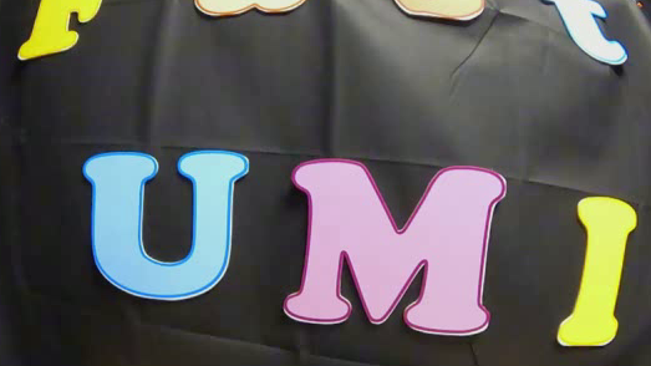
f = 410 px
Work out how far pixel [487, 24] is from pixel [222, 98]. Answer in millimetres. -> about 539 millimetres
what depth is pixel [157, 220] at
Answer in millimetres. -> about 651 millimetres
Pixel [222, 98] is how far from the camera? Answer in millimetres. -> about 674 millimetres
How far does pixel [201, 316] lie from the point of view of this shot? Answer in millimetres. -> about 636 millimetres
